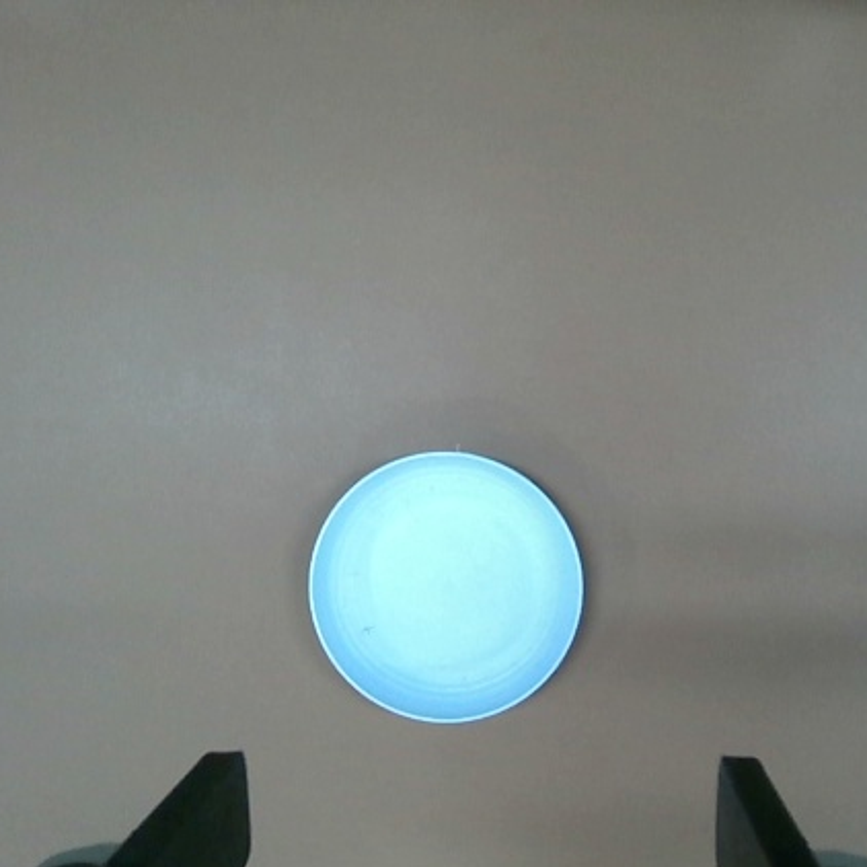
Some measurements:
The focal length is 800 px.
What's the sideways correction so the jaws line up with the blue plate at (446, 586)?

0.054 m left.

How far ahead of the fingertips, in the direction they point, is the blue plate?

Approx. 0.426 m.

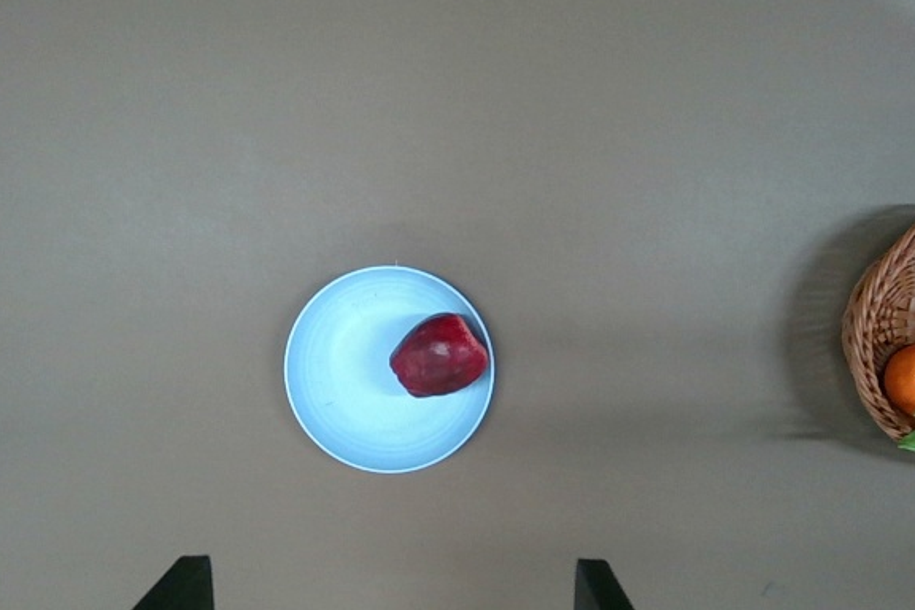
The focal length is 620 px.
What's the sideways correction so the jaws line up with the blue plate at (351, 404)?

0.069 m left.

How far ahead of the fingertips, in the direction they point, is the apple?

Approx. 0.375 m.

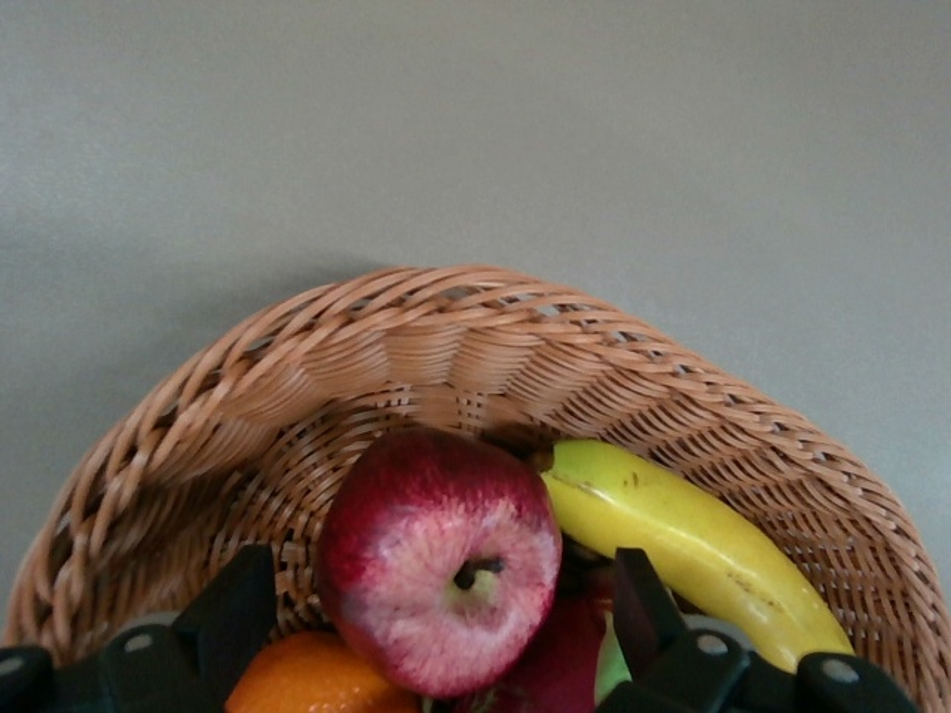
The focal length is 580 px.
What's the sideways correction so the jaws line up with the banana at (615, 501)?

0.056 m right.

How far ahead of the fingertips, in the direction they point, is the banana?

Approx. 0.029 m.

